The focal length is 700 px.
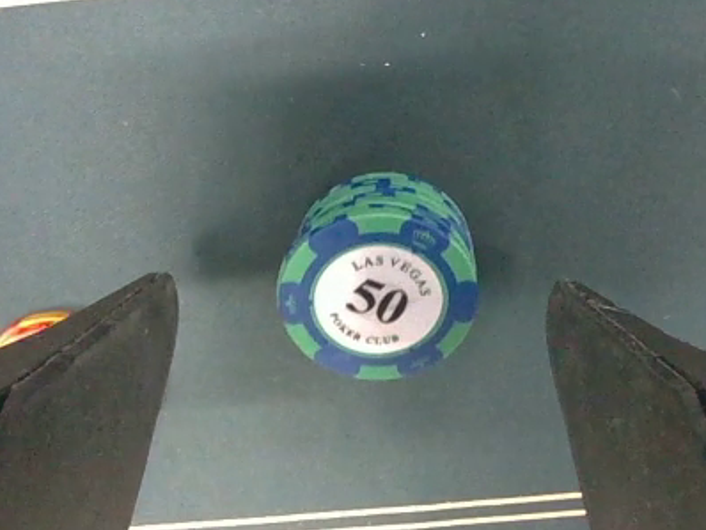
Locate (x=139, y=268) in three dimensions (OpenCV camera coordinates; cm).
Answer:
(-5.0, 0.1, 16.5)

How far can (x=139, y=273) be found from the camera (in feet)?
0.545

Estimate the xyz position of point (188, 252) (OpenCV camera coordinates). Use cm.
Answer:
(-3.8, -0.3, 16.3)

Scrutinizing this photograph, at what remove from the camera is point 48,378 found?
0.309 ft

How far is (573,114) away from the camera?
0.472 ft

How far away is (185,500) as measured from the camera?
20.6 cm

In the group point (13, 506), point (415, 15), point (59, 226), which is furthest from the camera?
point (59, 226)

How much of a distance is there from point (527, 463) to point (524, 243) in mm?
71

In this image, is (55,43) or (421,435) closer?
(55,43)

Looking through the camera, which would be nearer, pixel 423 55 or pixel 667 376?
pixel 667 376

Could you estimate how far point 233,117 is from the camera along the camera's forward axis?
0.146m

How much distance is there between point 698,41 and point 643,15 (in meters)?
0.013

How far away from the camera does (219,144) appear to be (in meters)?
0.149

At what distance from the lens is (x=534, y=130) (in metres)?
0.146

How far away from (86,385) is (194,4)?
0.244ft

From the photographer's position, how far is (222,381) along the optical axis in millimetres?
183

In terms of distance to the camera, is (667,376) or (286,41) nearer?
(667,376)

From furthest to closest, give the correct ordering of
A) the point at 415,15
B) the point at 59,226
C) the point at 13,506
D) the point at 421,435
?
the point at 421,435, the point at 59,226, the point at 415,15, the point at 13,506

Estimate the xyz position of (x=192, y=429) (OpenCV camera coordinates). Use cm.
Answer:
(-4.3, 4.4, 19.2)

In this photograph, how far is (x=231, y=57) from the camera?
0.139 m

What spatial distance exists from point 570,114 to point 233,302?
3.49 inches

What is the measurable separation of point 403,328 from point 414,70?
0.174ft
